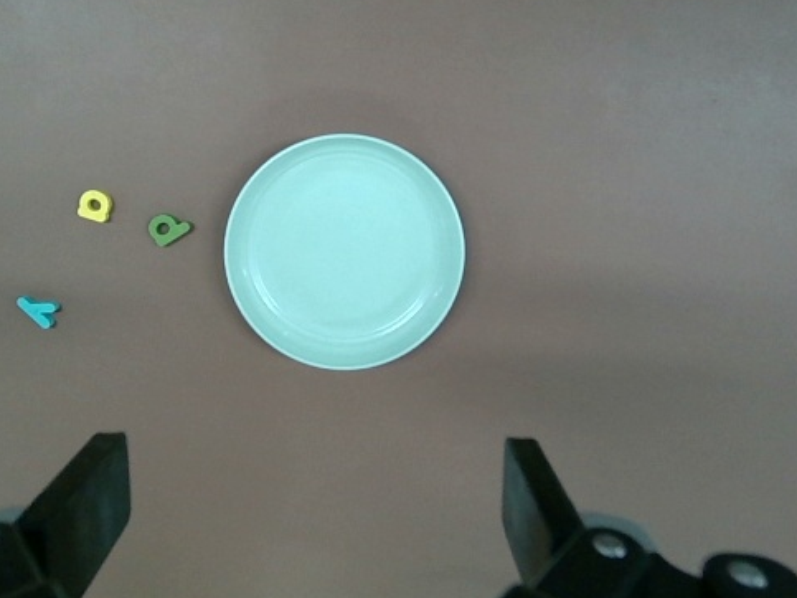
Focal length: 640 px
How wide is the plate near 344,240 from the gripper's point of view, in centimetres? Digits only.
20.0
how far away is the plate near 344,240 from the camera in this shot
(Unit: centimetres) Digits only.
55.0
